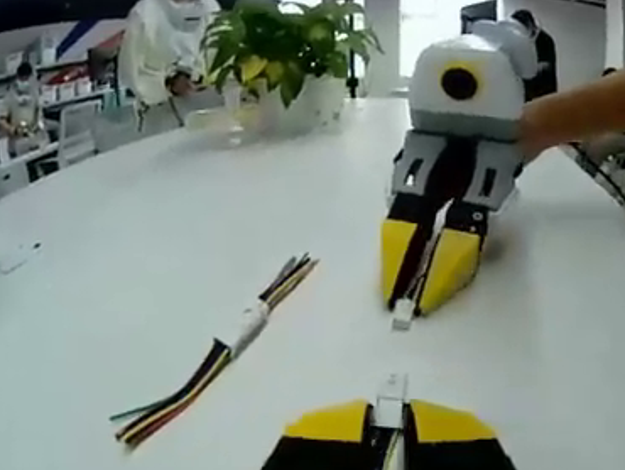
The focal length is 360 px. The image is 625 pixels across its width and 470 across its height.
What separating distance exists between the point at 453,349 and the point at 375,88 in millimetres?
5178

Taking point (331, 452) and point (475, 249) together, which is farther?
point (475, 249)

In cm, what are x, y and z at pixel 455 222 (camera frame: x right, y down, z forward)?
(7.9, -0.7, 18.7)

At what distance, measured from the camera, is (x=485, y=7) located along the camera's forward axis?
2241mm

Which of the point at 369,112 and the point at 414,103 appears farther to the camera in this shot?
the point at 369,112

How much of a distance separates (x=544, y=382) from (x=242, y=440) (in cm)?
12.5

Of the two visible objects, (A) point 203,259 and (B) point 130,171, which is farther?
(B) point 130,171

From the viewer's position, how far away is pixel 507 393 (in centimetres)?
11.8

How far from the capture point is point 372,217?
0.30 m

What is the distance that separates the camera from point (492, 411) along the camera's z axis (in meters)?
0.11

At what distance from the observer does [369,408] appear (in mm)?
103

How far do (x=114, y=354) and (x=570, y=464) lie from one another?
214 millimetres

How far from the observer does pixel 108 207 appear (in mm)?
417

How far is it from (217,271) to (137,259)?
3.27 inches

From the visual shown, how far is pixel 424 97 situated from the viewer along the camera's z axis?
207 millimetres

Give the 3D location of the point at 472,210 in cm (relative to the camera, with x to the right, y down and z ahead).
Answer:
(9.0, -1.4, 18.8)

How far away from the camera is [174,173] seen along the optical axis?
21.11 inches

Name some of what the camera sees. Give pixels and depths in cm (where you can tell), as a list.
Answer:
- white table (76, 327)
- potted plant (279, 44): 62.3 cm
- small white plug (401, 315): 17.0 cm
